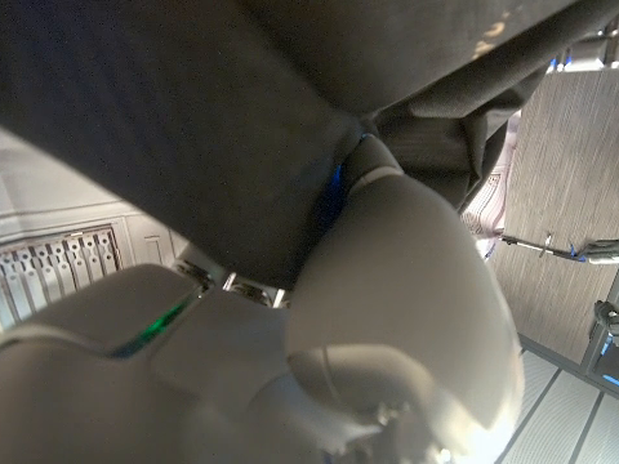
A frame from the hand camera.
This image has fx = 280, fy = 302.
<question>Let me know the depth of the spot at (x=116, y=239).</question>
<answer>36.5 cm.</answer>
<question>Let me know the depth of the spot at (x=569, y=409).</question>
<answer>136.9 cm.</answer>
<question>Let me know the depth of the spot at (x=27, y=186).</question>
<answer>31.8 cm.</answer>
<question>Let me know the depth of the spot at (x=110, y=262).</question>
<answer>36.4 cm.</answer>
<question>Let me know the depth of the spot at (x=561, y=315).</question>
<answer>155.8 cm.</answer>
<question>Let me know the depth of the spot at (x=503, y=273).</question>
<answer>179.9 cm.</answer>
